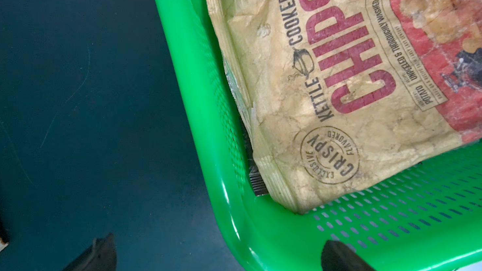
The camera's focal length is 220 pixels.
Robot, is the tan red-printed CHIPS bag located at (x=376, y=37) under 30 cm from your finger tips? Yes
Robot, how far forward along the tool axis is the green basket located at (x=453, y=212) from your fingertips? 4.2 cm
The green basket is to the right of the end effector, true? Yes
